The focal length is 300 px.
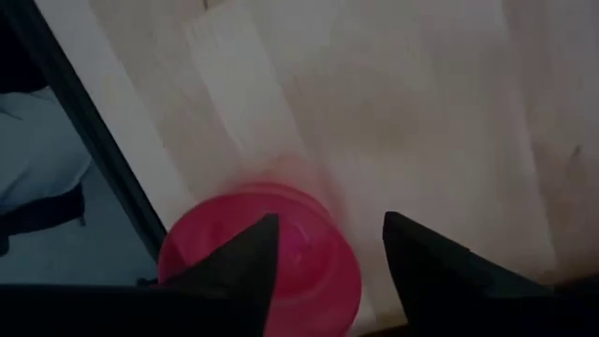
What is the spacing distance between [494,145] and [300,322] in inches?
6.63

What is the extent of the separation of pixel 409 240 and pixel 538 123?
0.521 ft

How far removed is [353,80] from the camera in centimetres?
18.3

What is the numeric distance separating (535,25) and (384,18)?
3.28 inches

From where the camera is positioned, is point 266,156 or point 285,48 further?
point 266,156

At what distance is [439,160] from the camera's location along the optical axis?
0.193 meters

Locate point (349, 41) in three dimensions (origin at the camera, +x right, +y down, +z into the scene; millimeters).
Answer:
(27, -75, 177)

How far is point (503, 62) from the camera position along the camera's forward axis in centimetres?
17.3

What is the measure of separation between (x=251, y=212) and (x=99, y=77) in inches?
5.22

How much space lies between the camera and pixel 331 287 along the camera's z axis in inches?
7.66

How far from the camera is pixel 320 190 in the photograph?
20.6 centimetres

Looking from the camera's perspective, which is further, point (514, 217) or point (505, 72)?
point (514, 217)

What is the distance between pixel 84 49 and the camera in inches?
7.52

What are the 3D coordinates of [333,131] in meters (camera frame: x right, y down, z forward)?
(0.020, -0.024, 0.193)

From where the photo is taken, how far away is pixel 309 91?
0.187m

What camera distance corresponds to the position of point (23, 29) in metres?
0.188

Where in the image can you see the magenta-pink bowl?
(282, 257)
